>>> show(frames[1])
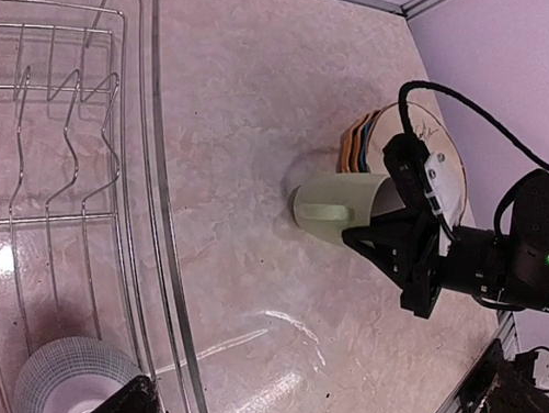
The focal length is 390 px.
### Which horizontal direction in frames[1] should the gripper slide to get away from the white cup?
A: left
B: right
B: right

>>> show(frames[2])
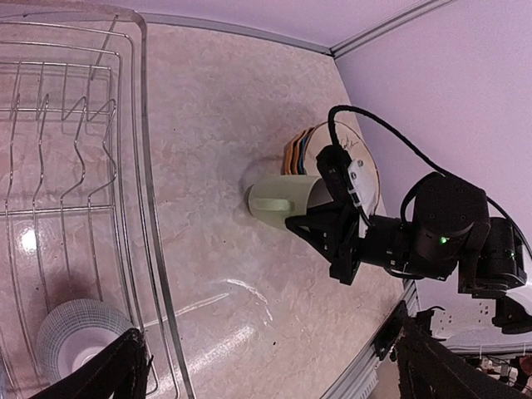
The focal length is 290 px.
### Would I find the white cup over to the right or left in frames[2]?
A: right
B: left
B: left

